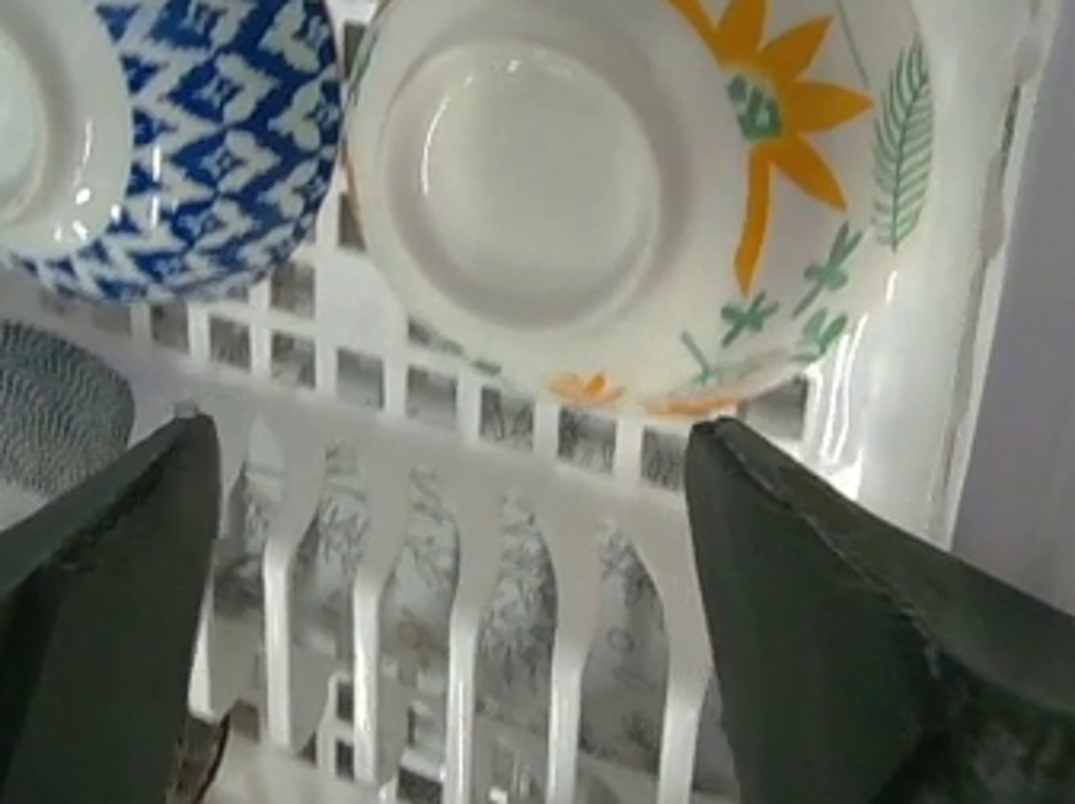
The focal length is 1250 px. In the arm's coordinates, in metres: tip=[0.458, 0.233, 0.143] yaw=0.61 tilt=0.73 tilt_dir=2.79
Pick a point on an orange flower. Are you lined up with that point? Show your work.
Orange flower: at (776, 103)
Spot straight below the gripper: (646, 263)
Offset right in the picture ~ 0.017 m
Offset up in the picture ~ 0.026 m
Picture right, in the arm's axes = (cos(yaw), sin(yaw)) = (cos(0.61), sin(0.61)) = (0.820, 0.573)
Picture up, in the arm's axes = (-sin(yaw), cos(yaw)) = (-0.573, 0.820)
Move = offset right * picture right + offset up * picture up = 0.017 * (0.820, 0.573) + 0.026 * (-0.573, 0.820) = (-0.001, 0.031) m
Goal = tip + move = (0.458, 0.233) + (-0.001, 0.031) = (0.457, 0.264) m
Length of the move = sqrt((-0.001)**2 + 0.031**2) = 0.031 m
Lined up (within 0.02 m)? 0.031 >= 0.02, so no
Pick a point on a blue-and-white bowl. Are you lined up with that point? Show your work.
Blue-and-white bowl: at (110, 71)
Spot straight below the gripper: (646, 263)
Offset right in the picture ~ -0.123 m
Offset up in the picture ~ 0.024 m
Picture right, in the arm's axes = (cos(yaw), sin(yaw)) = (cos(0.61), sin(0.61)) = (0.820, 0.573)
Picture up, in the arm's axes = (-sin(yaw), cos(yaw)) = (-0.573, 0.820)
Move = offset right * picture right + offset up * picture up = -0.123 * (0.820, 0.573) + 0.024 * (-0.573, 0.820) = (-0.115, -0.051) m
Goal = tip + move = (0.458, 0.233) + (-0.115, -0.051) = (0.343, 0.182) m
Length of the move = sqrt((-0.115)**2 + (-0.051)**2) = 0.126 m
Lined up (within 0.02 m)? 0.126 >= 0.02, so no
